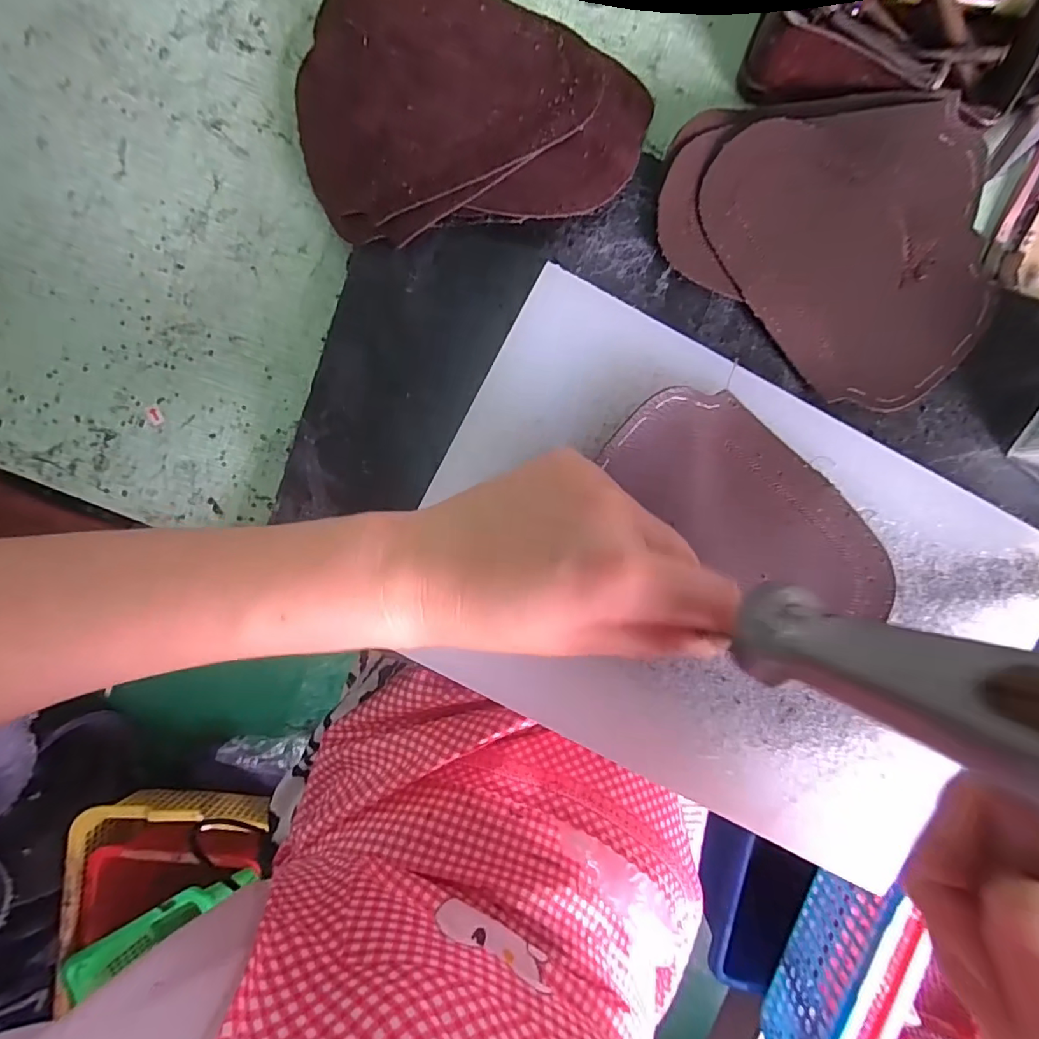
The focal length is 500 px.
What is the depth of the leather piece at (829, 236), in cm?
24.9
